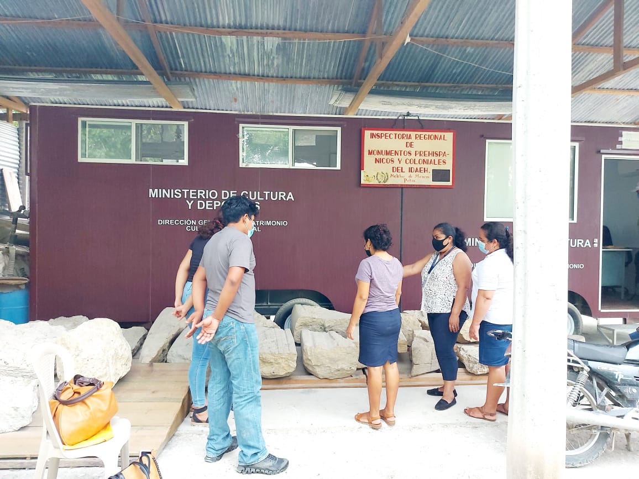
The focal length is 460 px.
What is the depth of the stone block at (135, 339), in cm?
469.9
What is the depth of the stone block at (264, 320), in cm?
494.1
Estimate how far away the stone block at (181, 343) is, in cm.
432.8
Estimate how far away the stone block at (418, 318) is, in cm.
513.3
